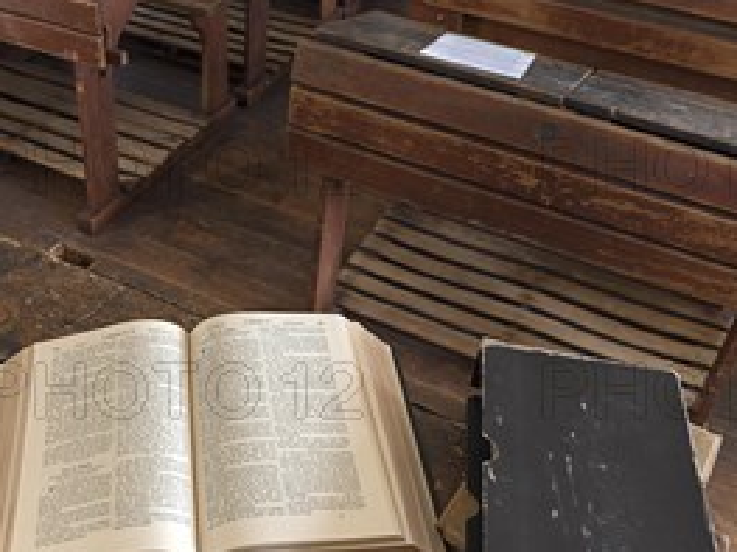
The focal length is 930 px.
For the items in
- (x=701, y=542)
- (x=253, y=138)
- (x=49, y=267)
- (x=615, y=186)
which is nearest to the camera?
(x=701, y=542)

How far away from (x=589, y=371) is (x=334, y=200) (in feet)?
4.03

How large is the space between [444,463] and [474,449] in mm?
78

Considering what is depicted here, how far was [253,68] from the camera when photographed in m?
3.21

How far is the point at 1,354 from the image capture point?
1.08 m

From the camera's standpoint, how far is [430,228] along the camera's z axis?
2.54 m

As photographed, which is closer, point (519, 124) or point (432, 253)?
point (519, 124)

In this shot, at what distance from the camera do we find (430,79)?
182cm

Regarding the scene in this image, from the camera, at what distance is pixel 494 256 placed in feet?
8.08

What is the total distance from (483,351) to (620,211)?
89 centimetres

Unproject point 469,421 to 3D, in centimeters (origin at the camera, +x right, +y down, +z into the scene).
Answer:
(10, 15, 100)

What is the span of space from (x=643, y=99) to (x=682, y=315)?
690mm

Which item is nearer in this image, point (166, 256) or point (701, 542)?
point (701, 542)

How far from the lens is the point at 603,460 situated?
93 cm

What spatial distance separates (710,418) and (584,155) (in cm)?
82

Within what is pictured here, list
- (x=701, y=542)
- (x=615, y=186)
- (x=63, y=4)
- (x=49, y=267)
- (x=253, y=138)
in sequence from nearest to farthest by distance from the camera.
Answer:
(x=701, y=542) → (x=49, y=267) → (x=615, y=186) → (x=63, y=4) → (x=253, y=138)

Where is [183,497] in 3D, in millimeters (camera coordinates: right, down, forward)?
(-177, 210, 879)

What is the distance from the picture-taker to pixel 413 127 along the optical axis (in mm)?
1882

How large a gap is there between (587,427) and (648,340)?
4.45ft

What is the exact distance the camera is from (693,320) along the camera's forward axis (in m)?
2.30

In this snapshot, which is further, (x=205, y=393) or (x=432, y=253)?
(x=432, y=253)

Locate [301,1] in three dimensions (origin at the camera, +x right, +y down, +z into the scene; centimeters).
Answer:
(-29, -117, 393)

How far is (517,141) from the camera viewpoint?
180cm
